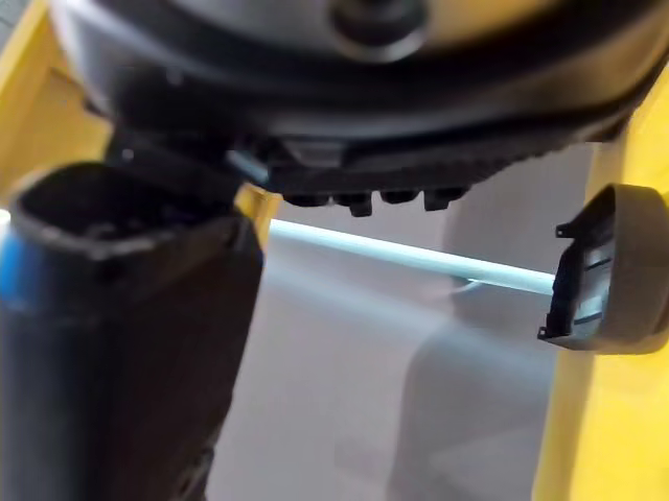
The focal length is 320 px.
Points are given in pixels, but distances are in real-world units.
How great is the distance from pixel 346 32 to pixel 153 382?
65mm

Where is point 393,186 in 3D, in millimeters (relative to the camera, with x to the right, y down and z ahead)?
(13, -19, 82)

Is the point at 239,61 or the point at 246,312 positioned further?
the point at 246,312

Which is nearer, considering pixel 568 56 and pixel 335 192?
pixel 568 56

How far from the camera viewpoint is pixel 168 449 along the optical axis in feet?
0.220

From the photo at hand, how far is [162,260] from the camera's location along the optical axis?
0.171 feet

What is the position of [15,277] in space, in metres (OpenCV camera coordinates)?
(-0.044, 0.003, 0.042)

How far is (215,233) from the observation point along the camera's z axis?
62 mm

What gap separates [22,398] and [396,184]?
82 mm

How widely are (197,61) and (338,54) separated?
0.81 inches

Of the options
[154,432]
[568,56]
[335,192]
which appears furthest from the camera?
[335,192]

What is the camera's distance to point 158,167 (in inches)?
2.45

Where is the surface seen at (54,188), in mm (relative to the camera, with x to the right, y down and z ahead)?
(-48, -12, 53)

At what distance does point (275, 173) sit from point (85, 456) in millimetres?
61

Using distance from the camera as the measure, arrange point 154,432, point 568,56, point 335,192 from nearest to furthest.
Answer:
point 568,56 → point 154,432 → point 335,192

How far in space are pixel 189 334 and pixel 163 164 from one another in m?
0.034

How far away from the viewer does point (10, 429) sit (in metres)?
0.048

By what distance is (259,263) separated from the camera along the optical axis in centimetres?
7.8

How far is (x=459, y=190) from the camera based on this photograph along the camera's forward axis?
9.7 cm

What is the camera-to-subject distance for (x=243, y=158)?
0.208 feet

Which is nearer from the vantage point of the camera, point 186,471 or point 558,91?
point 558,91

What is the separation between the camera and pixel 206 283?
0.063 meters

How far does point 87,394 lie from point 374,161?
0.191 ft
